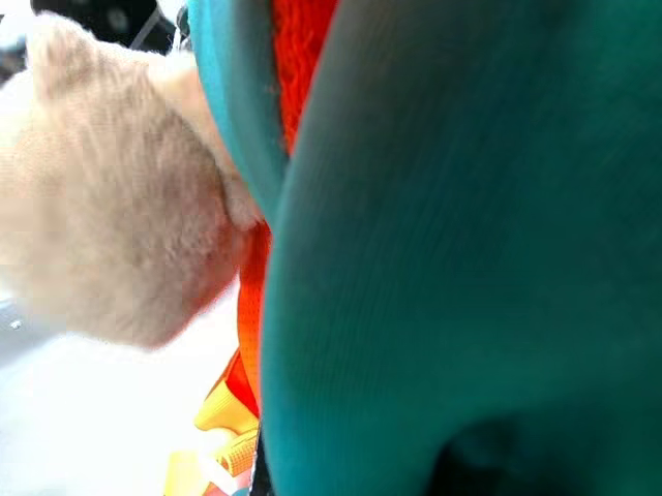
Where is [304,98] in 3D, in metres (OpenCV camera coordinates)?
(-0.003, -0.022, 0.059)

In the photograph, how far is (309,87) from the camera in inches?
2.21

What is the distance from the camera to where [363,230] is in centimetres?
5.3

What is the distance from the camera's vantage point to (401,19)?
4.9 cm

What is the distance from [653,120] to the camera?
0.05 metres

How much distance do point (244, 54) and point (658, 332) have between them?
7.1cm

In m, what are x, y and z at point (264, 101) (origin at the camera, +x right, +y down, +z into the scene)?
(-0.009, -0.023, 0.063)

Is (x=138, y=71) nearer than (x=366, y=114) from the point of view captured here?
No

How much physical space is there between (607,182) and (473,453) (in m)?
0.04

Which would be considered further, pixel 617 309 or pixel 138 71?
pixel 138 71

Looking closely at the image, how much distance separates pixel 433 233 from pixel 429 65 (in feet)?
0.07

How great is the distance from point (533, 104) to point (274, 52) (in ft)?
0.12

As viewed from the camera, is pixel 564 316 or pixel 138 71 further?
pixel 138 71

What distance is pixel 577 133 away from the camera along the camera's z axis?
0.05 m

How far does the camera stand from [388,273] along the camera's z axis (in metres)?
0.05

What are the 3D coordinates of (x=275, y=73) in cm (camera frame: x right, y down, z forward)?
(-0.7, -2.6, 6.1)

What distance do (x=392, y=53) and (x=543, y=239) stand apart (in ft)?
0.10

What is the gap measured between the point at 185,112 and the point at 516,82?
0.06 metres

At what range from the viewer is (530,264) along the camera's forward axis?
0.06 meters

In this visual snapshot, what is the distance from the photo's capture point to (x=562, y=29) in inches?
1.98

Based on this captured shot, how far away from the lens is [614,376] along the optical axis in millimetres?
57
